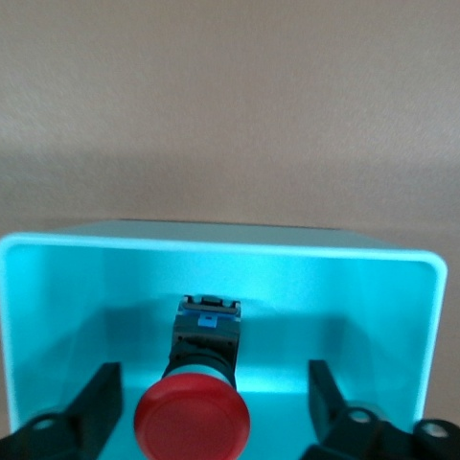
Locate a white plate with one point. not in the image
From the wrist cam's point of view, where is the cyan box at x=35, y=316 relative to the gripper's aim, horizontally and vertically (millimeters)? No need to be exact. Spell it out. sixty-two millimetres to the left, then thirty-five millimetres up
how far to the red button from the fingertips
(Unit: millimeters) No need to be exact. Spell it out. forty-seven millimetres
